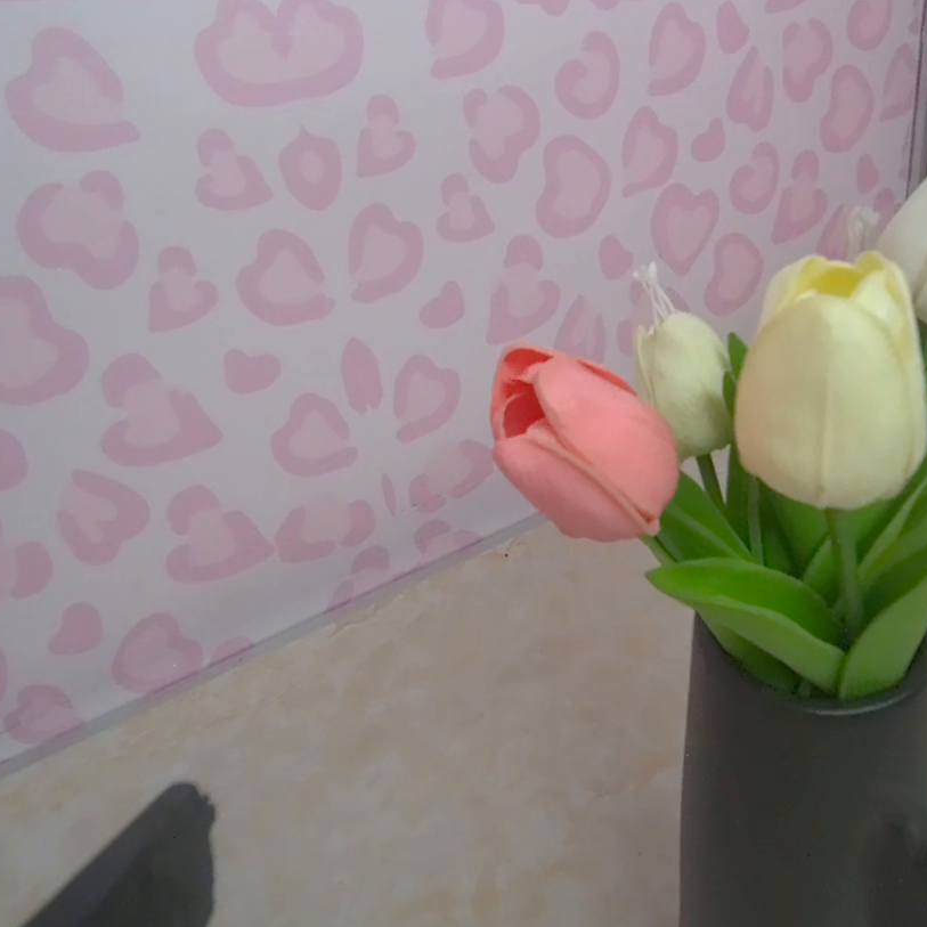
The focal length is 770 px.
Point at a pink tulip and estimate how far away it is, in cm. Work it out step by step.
Position in the image: (583, 440)
Edges: (498, 365), (658, 519)
Size in the image = √((658 - 498)² + (519 - 365)²) = 222 px
Actual size ≈ 4.4 cm
Depth = focal length · actual size / size in the image = 770 · 4.4 / 222 = 15.3 cm
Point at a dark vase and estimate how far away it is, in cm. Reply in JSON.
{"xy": [803, 773], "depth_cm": 21.3}
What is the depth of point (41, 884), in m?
0.42
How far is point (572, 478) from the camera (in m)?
0.15
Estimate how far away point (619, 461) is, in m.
0.15
